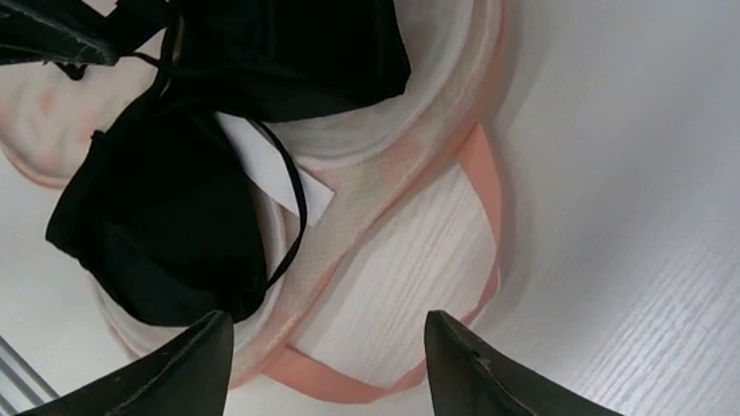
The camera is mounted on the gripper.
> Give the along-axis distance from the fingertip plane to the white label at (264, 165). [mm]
135 mm.
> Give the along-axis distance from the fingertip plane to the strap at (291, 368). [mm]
66 mm.
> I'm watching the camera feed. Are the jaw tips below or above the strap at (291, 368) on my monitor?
The jaw tips appear above the strap at (291, 368) in the shot.
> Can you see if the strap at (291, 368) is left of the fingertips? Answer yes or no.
yes
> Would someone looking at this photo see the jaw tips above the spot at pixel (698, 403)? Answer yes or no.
Yes.
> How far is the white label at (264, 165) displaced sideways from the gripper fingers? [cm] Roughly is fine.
Looks like 4 cm to the left.
